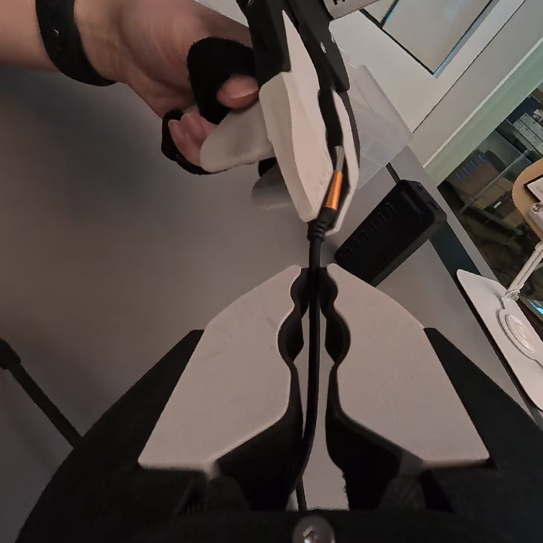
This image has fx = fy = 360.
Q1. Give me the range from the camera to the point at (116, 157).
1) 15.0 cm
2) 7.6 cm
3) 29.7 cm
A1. 3

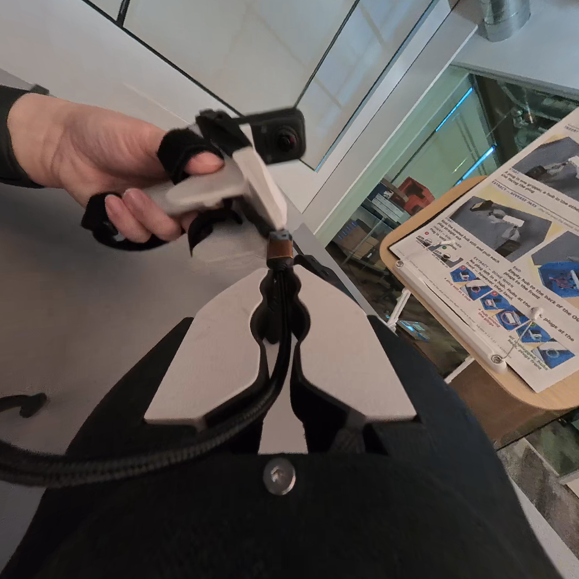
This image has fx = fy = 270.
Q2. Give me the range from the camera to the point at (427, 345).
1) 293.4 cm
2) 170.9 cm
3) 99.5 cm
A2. 1

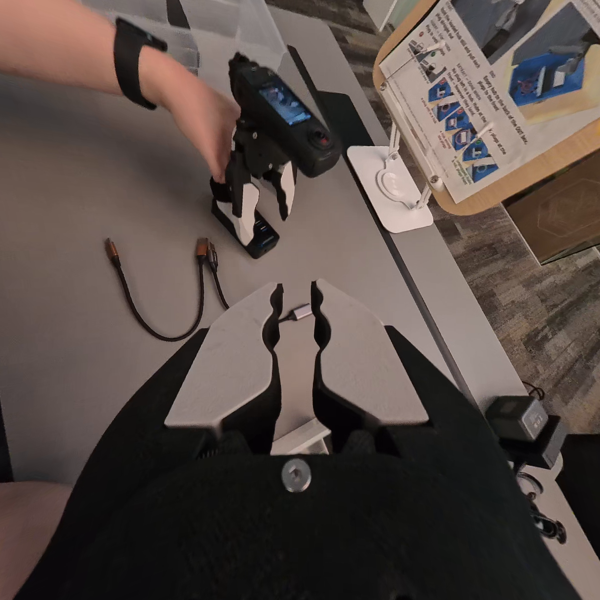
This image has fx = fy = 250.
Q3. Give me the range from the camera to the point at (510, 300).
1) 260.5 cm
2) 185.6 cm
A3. 2

